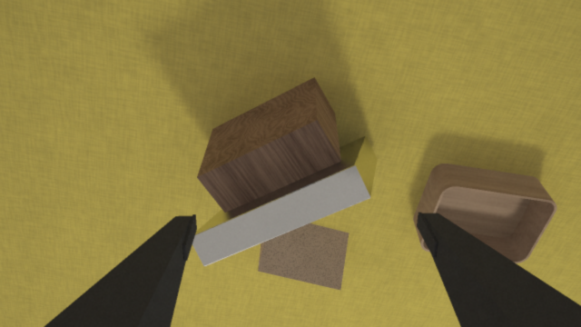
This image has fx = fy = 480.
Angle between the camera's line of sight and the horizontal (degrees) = 57
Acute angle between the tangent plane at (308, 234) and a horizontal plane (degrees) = 55
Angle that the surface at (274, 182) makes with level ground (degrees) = 0
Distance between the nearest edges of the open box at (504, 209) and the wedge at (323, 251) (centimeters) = 5.8
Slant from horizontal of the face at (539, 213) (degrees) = 90
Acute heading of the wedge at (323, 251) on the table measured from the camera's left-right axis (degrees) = 17
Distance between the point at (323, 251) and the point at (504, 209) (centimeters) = 15.9
